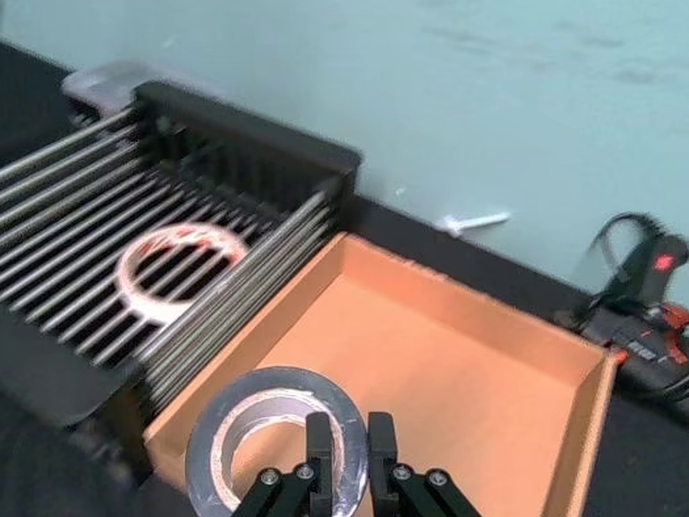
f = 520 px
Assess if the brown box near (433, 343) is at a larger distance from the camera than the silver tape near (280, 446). yes
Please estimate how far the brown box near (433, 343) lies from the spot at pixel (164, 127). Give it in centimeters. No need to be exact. Around 30 cm.
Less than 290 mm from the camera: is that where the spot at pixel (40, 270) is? no
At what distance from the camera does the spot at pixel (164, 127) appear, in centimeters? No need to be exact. The camera is 46 cm from the spot at pixel (164, 127).
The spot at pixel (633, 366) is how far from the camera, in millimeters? The spot at pixel (633, 366) sits about 334 mm away.
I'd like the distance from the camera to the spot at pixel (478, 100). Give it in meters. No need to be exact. Roughly 0.40 m from the viewpoint.
